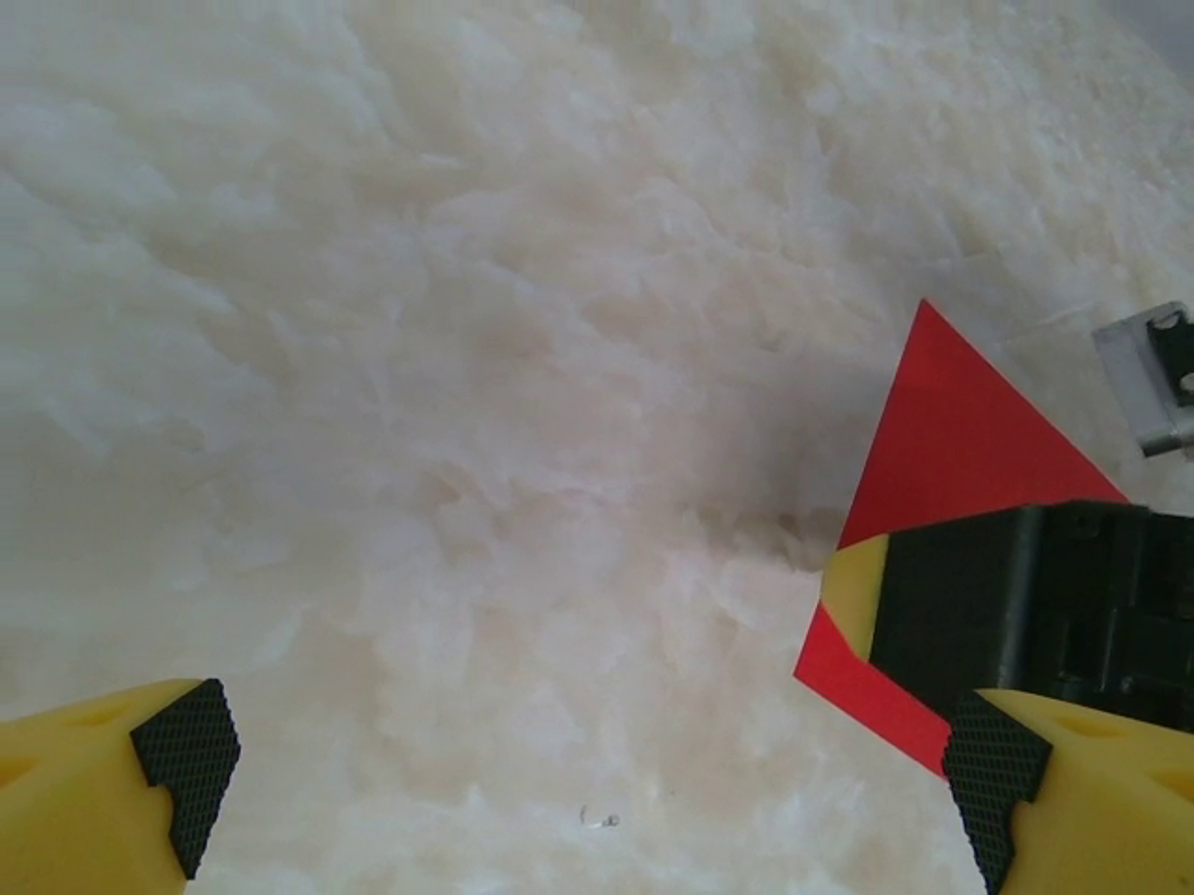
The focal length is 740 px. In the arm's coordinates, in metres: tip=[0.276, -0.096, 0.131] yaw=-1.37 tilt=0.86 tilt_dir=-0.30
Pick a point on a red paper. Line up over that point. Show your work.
Red paper: pixel (963, 446)
Going straight down, the gripper lands at: (370, 687)
Error right in the picture ≈ 0.253 m
Error up in the picture ≈ 0.101 m
Picture right, in the arm's axes = (cos(yaw), sin(yaw)) = (cos(-1.37), sin(-1.37)) = (0.199, -0.980)
Picture up, in the arm's axes = (-sin(yaw), cos(yaw)) = (0.980, 0.199)
Move = error right * picture right + error up * picture up = 0.253 * (0.199, -0.980) + 0.101 * (0.980, 0.199) = (0.149, -0.228) m
New position = tip + move = (0.276, -0.096) + (0.149, -0.228) = (0.425, -0.324) m
Distance to move = sqrt(0.149^2 + (-0.228)^2) = 0.272 m
Already lined up (within 0.02 m)? 0.272 >= 0.02, so no
